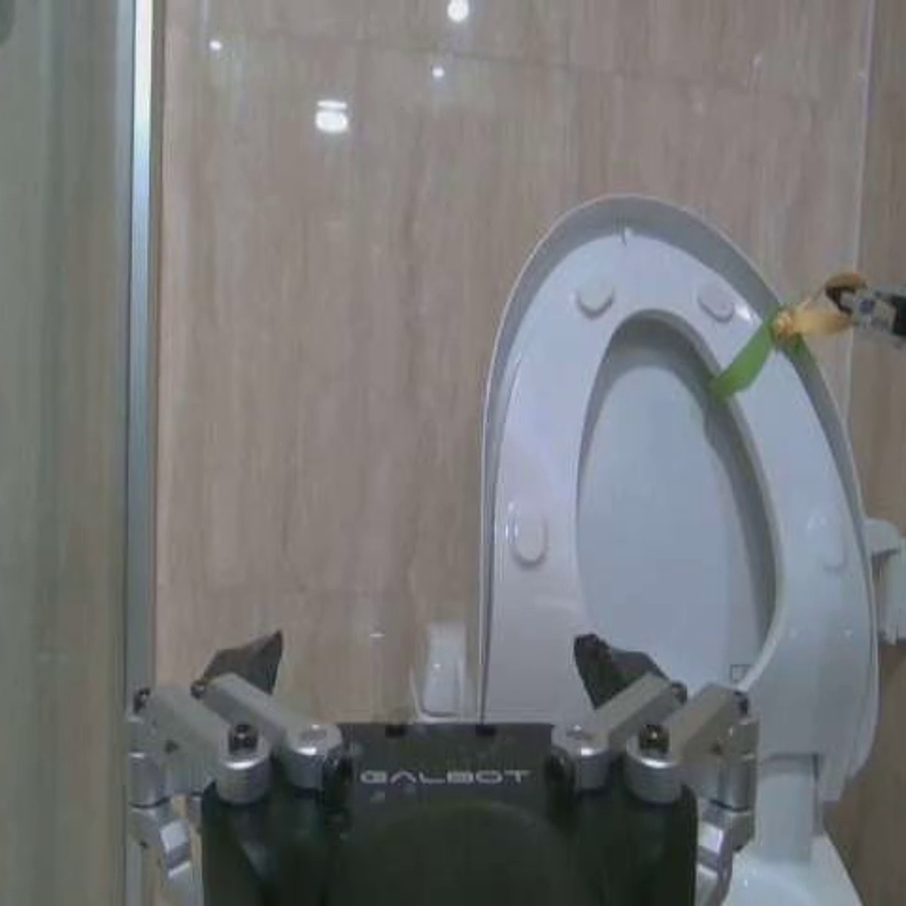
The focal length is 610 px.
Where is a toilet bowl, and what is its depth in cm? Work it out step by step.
Position in the image: (671, 520)
Endpoints: (481, 542), (868, 556)
Size in pixels = √((868 − 481)² + (556 − 542)²) = 387 px
Actual size ≈ 38.4 cm
Depth = focal length × actual size / size in pixels = 610 × 38.4 / 387 = 60.5 cm
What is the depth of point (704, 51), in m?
0.929
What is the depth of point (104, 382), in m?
0.749
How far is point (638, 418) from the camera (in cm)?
65.5
